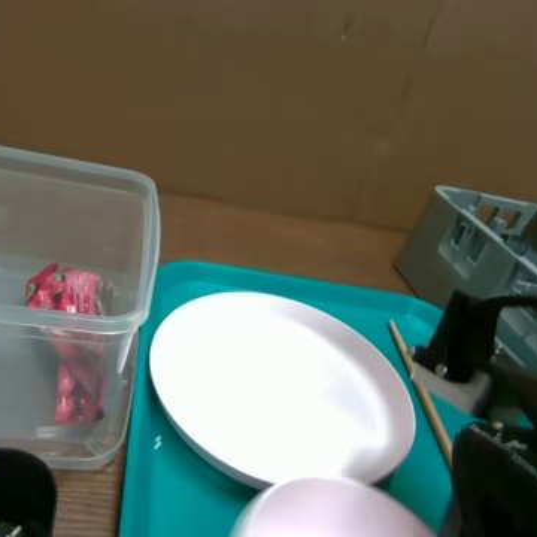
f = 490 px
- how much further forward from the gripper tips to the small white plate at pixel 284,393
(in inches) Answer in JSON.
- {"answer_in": 7.9}
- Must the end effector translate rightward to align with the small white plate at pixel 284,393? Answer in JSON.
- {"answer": true}
